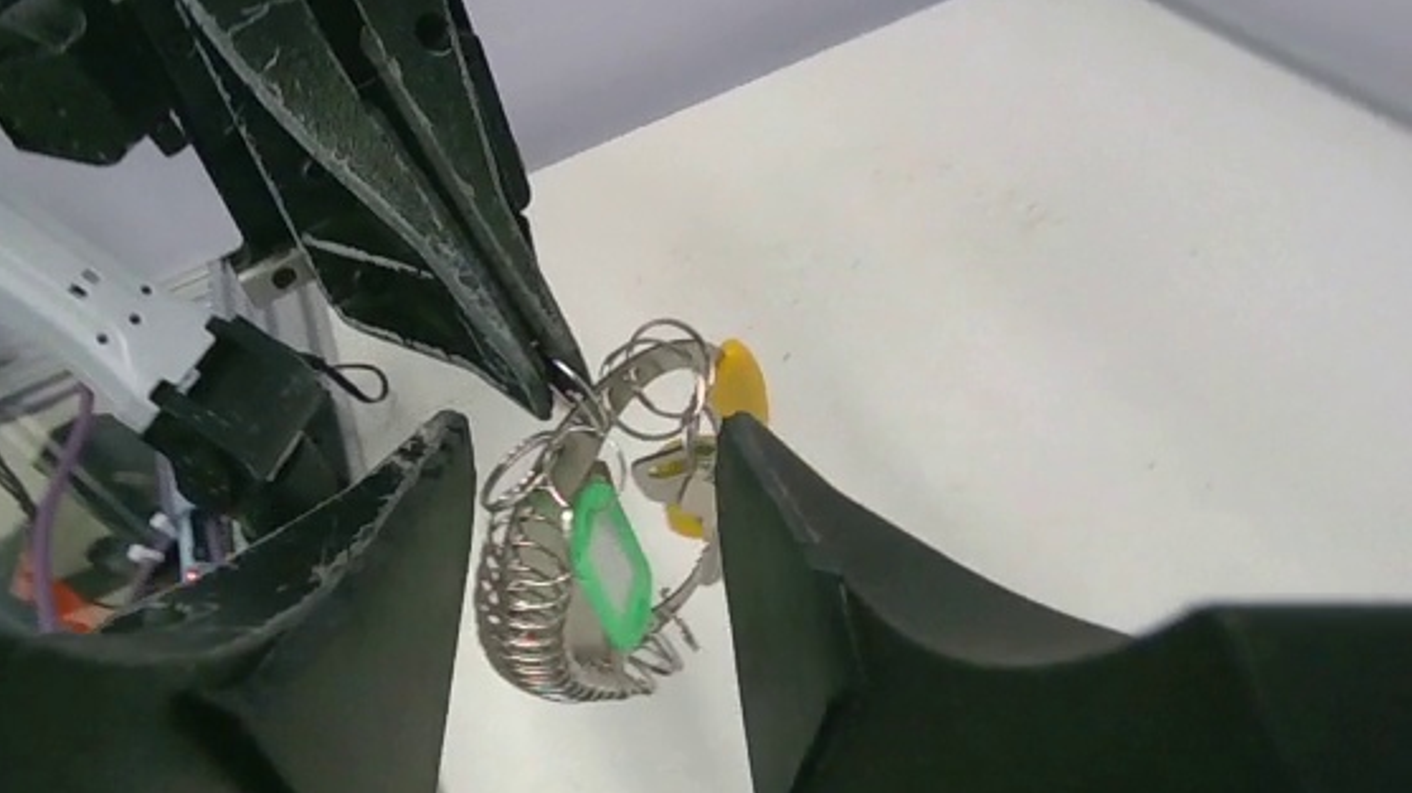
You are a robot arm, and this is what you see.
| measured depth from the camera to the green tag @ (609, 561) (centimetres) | 20.5 |
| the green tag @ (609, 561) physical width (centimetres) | 1.5 |
